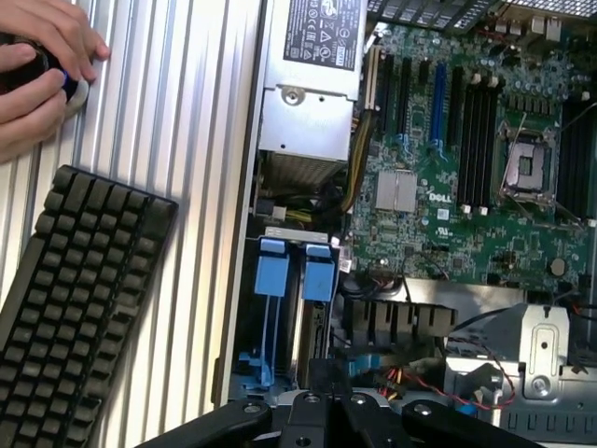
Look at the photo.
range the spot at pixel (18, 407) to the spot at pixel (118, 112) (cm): 31.1
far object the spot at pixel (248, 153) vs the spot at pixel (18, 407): spot at pixel (18, 407)
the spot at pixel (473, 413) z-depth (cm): 28.1
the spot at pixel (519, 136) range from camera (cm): 41.9
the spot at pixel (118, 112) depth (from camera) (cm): 40.2
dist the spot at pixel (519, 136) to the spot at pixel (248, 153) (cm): 34.2
